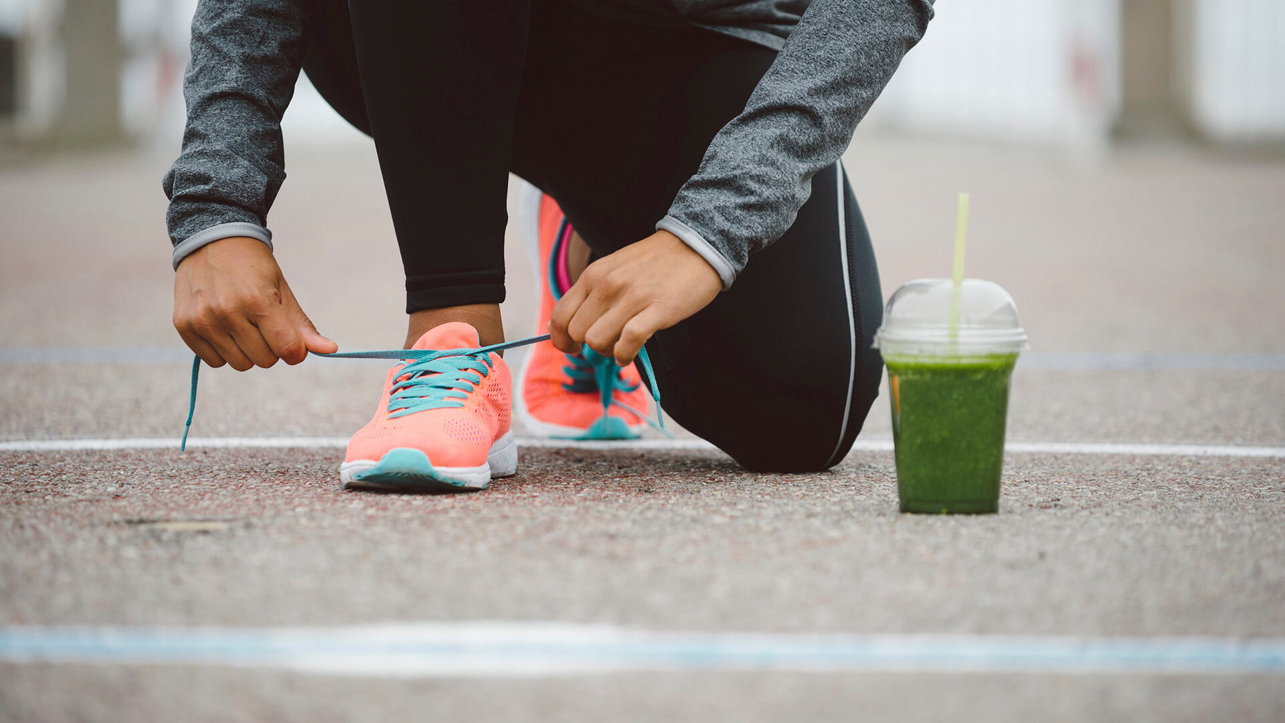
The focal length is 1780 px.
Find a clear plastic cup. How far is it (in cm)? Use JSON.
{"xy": [950, 392], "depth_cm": 111.9}
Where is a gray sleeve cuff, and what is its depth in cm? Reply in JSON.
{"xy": [220, 235], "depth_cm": 122.7}
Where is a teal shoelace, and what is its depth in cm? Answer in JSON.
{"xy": [445, 376], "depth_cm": 122.9}
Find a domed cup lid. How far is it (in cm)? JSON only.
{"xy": [934, 320], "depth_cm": 112.2}
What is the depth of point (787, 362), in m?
1.326
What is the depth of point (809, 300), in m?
1.328
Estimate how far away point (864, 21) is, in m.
1.218
